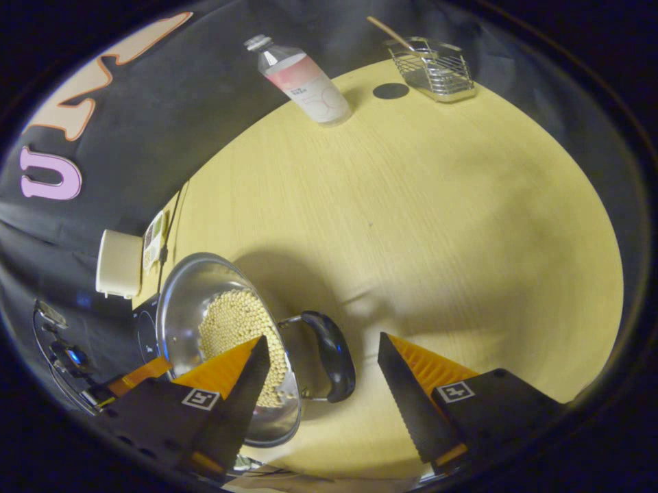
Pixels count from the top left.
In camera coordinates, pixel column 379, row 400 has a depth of 16.1 cm.
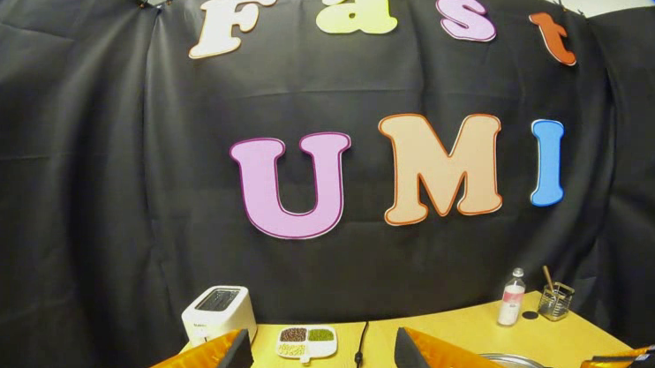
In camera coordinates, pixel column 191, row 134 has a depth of 73.1 cm.
